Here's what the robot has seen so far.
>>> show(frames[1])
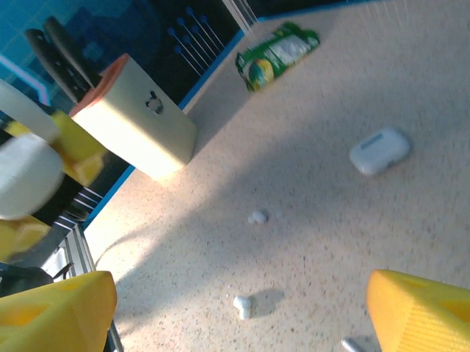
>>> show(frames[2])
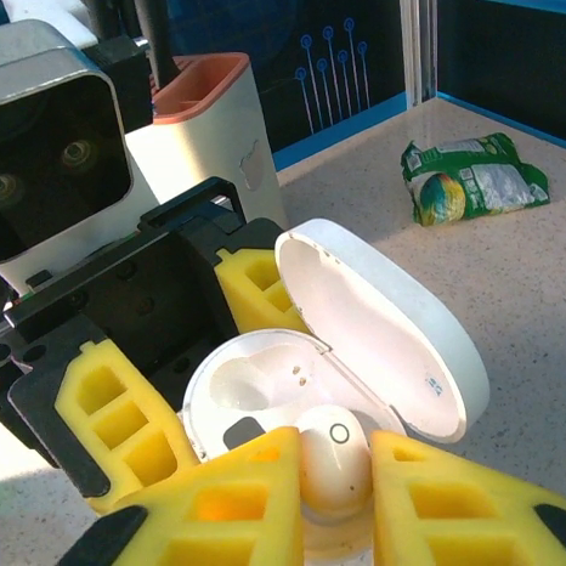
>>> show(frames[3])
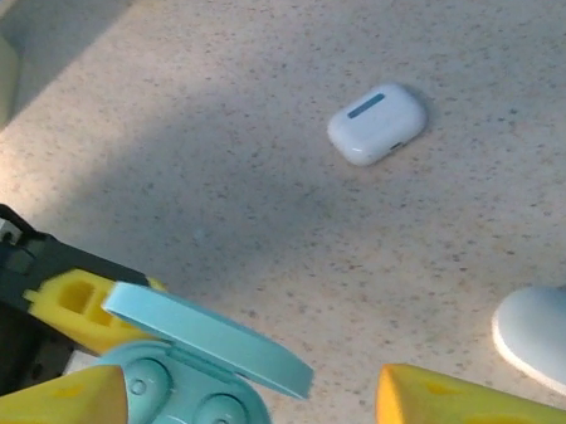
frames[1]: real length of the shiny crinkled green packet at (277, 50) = 164 millimeters
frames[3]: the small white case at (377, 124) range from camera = 313 millimeters
